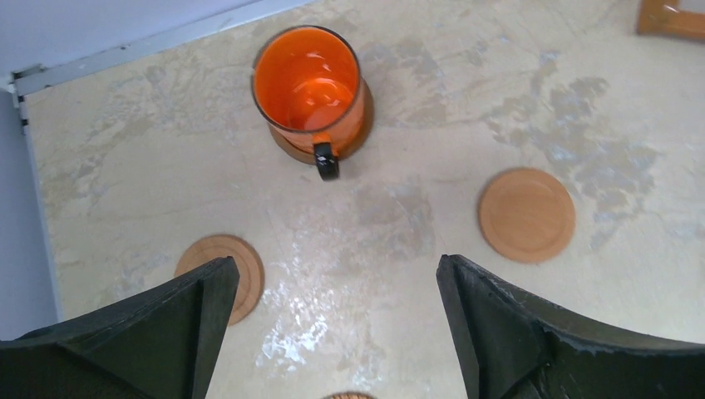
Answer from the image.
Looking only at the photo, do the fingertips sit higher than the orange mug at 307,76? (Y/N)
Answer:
N.
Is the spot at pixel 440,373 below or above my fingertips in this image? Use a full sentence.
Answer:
The spot at pixel 440,373 appears below the fingertips in the image.
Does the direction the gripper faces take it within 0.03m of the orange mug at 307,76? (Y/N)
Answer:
N.
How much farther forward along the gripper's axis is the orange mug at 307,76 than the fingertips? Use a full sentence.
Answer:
Depth-wise, along the approach, the orange mug at 307,76 lies in front of the fingers by 24.2cm.
